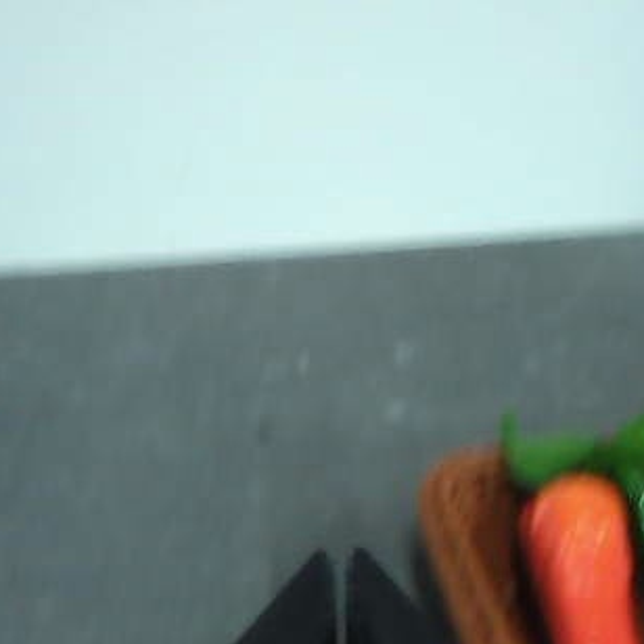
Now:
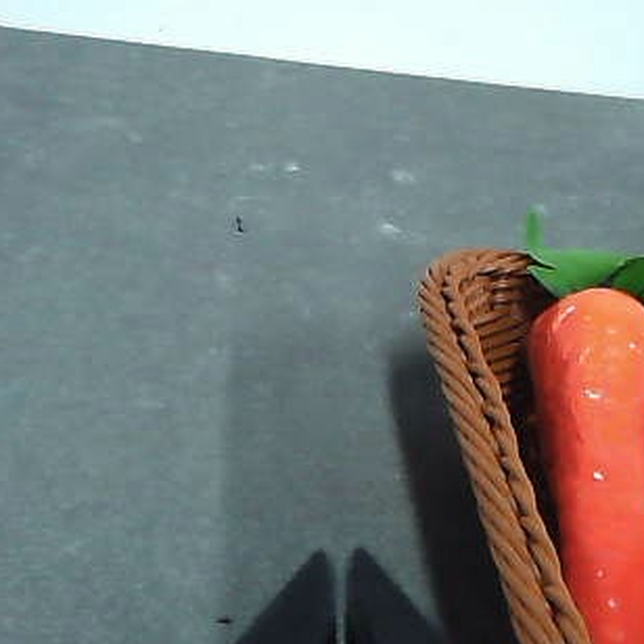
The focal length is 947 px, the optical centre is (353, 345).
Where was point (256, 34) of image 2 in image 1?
[257, 236]
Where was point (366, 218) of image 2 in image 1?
[376, 403]
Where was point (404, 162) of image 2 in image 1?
[404, 338]
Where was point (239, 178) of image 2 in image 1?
[259, 385]
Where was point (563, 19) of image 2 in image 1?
[529, 176]
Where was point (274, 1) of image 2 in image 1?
[269, 206]
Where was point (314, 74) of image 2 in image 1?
[314, 262]
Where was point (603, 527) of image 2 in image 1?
out of view
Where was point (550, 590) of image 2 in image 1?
out of view
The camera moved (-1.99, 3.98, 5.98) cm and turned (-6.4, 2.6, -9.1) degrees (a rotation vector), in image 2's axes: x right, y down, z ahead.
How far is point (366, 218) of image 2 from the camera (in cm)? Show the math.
Match in image 1: (376, 403)
Lens distortion: small
Without the rotation = (376, 403) rotated by (6.4, -2.6, 9.1) degrees = (332, 297)
Parallax in y = 297 − 218 = 79 px
Pixels from centre = 297 − 345 = -48 px
Depth = (focal length × move down − pixels from centre × move ahead) / parallax = (947 × 3.98 − (-48) × 5.98) / 79 = (3769.06 − (-287.04)) / 79 = 4056.1 / 79 = 51.3 cm
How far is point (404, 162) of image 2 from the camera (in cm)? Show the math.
Match in image 1: (404, 338)
Lens distortion: small
Without the rotation = (404, 338) rotated by (6.4, -2.6, 9.1) degrees = (370, 237)
Parallax in y = 237 − 162 = 75 px
Pixels from centre = 237 − 345 = -108 px
Depth = (focal length × move down − pixels from centre × move ahead) / parallax = (947 × 3.98 − (-108) × 5.98) / 75 = (3769.06 − (-645.84)) / 75 = 4414.9 / 75 = 58.9 cm
